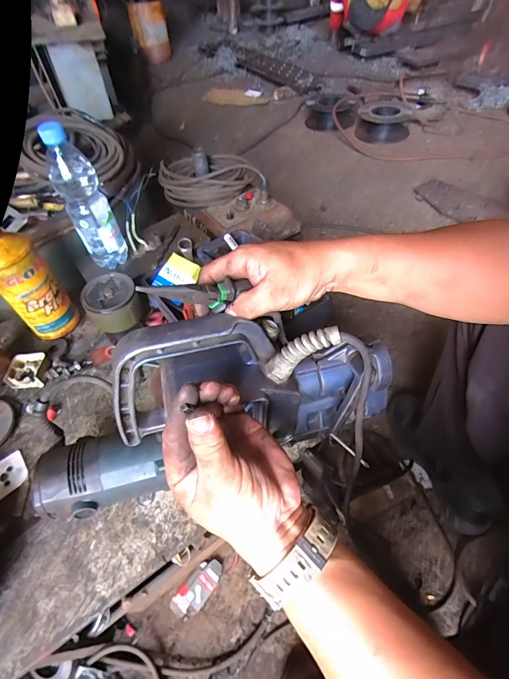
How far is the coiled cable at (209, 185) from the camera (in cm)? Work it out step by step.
Edges: (158, 181), (267, 181)
Physical size ≈ 28.3 cm
Apparent size = 267 − 158 = 109 px
Focal length ≈ 350 px
Depth = focal length × physical size ÷ apparent size = 350 × 28.3 ÷ 109 = 90.9 cm
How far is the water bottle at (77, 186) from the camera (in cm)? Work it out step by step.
Edges: (43, 122), (119, 265)
Physical size ≈ 27.2 cm
Apparent size = √((119 − 43)² + (265 − 122)²) = 162 px
Depth = focal length × physical size ÷ apparent size = 350 × 27.2 ÷ 162 = 58.8 cm
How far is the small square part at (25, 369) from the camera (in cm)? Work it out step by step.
Edges: (4, 381), (43, 381)
Physical size ≈ 6.9 cm
Apparent size = 43 − 4 = 39 px
Depth = focal length × physical size ÷ apparent size = 350 × 6.9 ÷ 39 = 61.9 cm
